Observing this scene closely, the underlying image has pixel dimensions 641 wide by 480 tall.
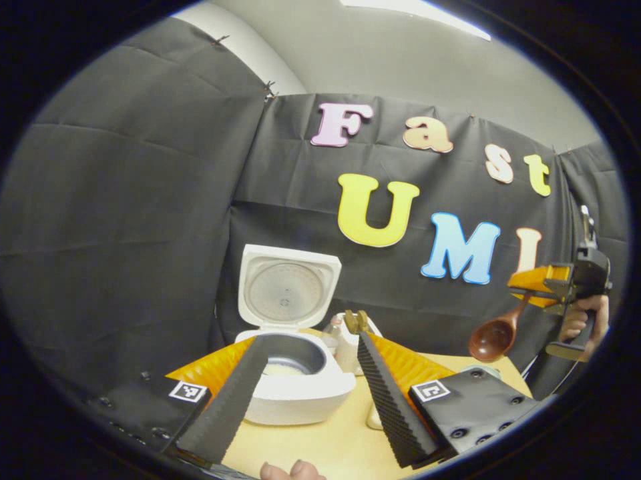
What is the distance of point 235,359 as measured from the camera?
10.1 centimetres

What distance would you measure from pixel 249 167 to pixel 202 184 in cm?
29.8

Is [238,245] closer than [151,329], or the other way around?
[151,329]

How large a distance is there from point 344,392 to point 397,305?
0.627 metres

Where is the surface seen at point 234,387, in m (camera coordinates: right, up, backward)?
(-0.041, -0.080, -0.072)

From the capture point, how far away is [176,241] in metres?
0.746

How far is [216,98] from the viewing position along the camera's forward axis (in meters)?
0.731

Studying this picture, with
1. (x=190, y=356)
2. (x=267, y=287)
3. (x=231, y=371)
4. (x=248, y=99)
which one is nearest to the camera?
(x=231, y=371)

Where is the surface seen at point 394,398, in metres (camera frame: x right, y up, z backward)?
(0.033, -0.078, -0.063)

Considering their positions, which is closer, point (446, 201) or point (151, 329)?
point (151, 329)

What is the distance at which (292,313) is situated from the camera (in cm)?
56.6

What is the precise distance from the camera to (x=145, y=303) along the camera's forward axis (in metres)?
0.603

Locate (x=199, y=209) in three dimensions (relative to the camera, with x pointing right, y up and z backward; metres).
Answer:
(-0.538, 0.161, -0.833)

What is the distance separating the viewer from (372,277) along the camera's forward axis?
0.908 metres

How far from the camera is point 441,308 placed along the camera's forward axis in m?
0.826

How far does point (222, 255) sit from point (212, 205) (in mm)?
293

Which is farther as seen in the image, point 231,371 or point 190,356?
point 190,356

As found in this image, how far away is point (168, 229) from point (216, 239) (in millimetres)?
276

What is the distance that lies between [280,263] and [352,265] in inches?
19.19

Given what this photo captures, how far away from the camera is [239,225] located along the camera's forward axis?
1015 mm

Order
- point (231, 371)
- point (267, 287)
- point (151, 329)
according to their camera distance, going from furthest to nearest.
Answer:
1. point (151, 329)
2. point (267, 287)
3. point (231, 371)

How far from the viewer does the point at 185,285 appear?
79.7 cm

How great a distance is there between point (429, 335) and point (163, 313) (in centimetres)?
121.7
